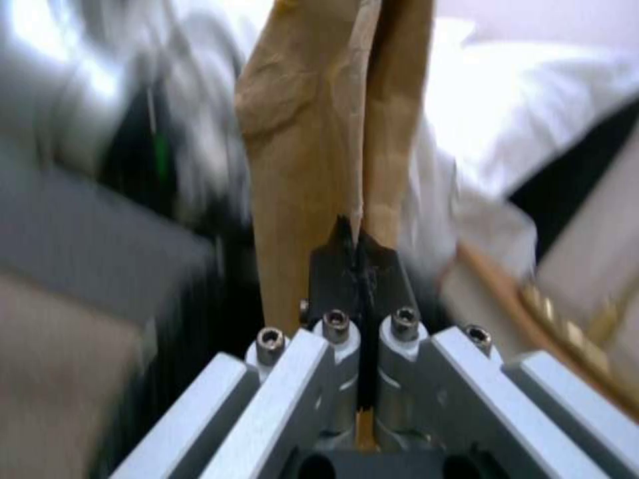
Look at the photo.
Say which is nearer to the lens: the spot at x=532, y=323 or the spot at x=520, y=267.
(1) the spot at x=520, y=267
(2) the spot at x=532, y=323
2
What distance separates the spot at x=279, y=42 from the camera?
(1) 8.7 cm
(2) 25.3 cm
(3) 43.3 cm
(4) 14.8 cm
4
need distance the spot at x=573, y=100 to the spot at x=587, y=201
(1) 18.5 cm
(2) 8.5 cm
1
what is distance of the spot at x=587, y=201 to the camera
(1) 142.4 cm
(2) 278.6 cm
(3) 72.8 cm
3
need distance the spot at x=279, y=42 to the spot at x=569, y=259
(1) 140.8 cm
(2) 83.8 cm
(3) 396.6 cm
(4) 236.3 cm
2
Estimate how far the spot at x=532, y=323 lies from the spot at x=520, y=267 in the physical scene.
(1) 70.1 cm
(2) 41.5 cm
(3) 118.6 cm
2
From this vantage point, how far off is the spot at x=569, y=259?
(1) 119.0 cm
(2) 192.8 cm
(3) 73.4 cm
3
